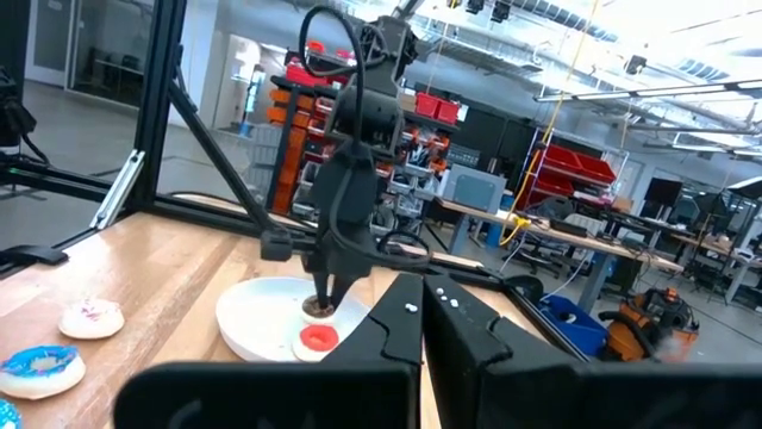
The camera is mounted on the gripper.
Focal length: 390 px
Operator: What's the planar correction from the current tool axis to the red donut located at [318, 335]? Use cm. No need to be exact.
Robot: 8 cm left and 21 cm down.
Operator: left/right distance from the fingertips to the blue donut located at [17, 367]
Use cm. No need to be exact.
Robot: 28 cm left.
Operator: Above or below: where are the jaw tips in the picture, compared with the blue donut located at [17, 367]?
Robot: Above.
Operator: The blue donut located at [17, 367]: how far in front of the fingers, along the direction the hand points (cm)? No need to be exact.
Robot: 12 cm.
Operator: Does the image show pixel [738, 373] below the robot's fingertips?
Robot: Yes.
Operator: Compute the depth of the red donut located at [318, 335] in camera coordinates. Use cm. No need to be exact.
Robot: 42 cm.
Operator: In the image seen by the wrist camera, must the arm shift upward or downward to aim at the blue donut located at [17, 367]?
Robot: Down.
